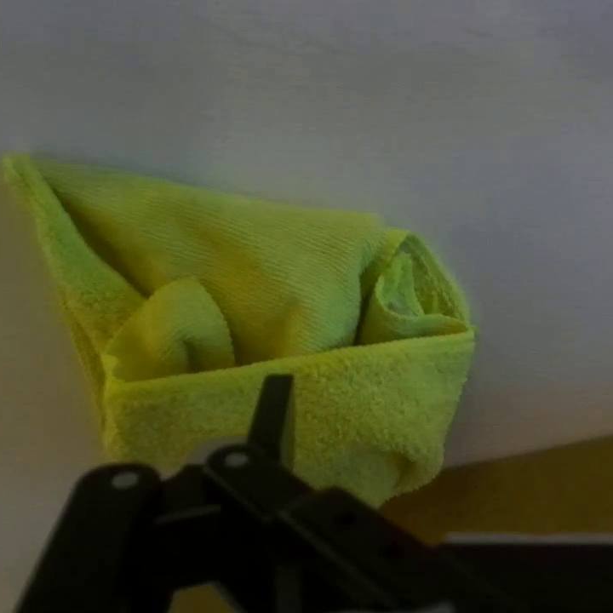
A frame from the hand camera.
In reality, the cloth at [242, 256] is 9.4 centimetres wide.
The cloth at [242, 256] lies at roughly 22.6 centimetres from the camera.
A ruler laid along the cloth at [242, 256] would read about 16.2 centimetres.
